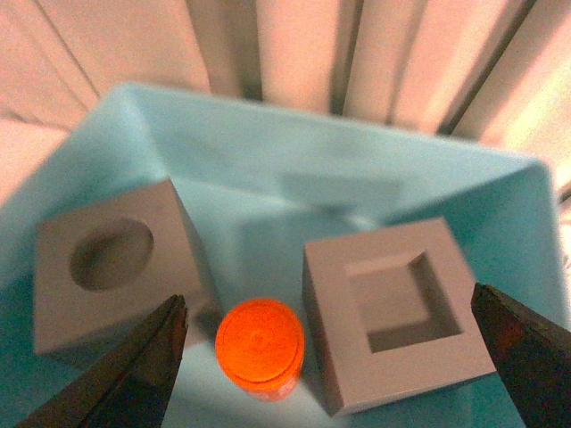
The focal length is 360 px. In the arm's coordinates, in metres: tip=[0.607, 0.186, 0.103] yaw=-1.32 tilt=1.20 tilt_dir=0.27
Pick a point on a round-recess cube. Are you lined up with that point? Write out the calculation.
Round-recess cube: at (111, 263)
Where the gripper would land if lowered straight down: (305, 413)
Error right in the image: about -0.119 m
Error up in the image: about 0.070 m
Image right, in the arm's axes = (cos(yaw), sin(yaw)) = (cos(-1.32), sin(-1.32)) = (0.248, -0.969)
Image up, in the arm's axes = (-sin(yaw), cos(yaw)) = (0.969, 0.248)
Move = error right * image right + error up * image up = -0.119 * (0.248, -0.969) + 0.070 * (0.969, 0.248) = (0.038, 0.133) m
Goal = tip + move = (0.607, 0.186) + (0.038, 0.133) = (0.645, 0.319) m
Length of the move = sqrt(0.038^2 + 0.133^2) = 0.138 m
Lined up (within 0.02 m)? 0.138 >= 0.02, so no
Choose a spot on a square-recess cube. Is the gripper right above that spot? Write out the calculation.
Square-recess cube: at (394, 307)
Where the gripper would land if lowered straight down: (305, 413)
Error right in the image: about 0.049 m
Error up in the image: about 0.040 m
Image right, in the arm's axes = (cos(yaw), sin(yaw)) = (cos(-1.32), sin(-1.32)) = (0.248, -0.969)
Image up, in the arm's axes = (-sin(yaw), cos(yaw)) = (0.969, 0.248)
Move = error right * image right + error up * image up = 0.049 * (0.248, -0.969) + 0.040 * (0.969, 0.248) = (0.051, -0.038) m
Goal = tip + move = (0.607, 0.186) + (0.051, -0.038) = (0.658, 0.148) m
Length of the move = sqrt(0.051^2 + (-0.038)^2) = 0.064 m
Lined up (within 0.02 m)? 0.064 >= 0.02, so no
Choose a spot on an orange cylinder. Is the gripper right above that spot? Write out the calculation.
Orange cylinder: at (260, 347)
Where the gripper would land if lowered straight down: (305, 413)
Error right in the image: about -0.023 m
Error up in the image: about 0.016 m
Image right, in the arm's axes = (cos(yaw), sin(yaw)) = (cos(-1.32), sin(-1.32)) = (0.248, -0.969)
Image up, in the arm's axes = (-sin(yaw), cos(yaw)) = (0.969, 0.248)
Move = error right * image right + error up * image up = -0.023 * (0.248, -0.969) + 0.016 * (0.969, 0.248) = (0.010, 0.026) m
Goal = tip + move = (0.607, 0.186) + (0.010, 0.026) = (0.617, 0.212) m
Length of the move = sqrt(0.010^2 + 0.026^2) = 0.028 m
Lined up (within 0.02 m)? 0.028 >= 0.02, so no
